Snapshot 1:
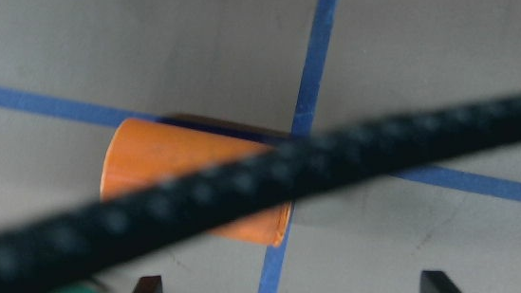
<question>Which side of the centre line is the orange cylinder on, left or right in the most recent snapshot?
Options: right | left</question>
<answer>left</answer>
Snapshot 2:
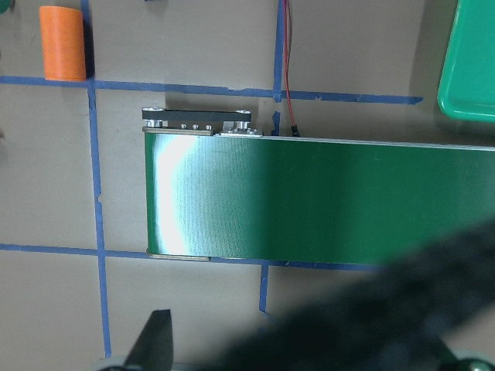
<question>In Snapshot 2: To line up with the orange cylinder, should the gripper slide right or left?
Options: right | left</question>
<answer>left</answer>
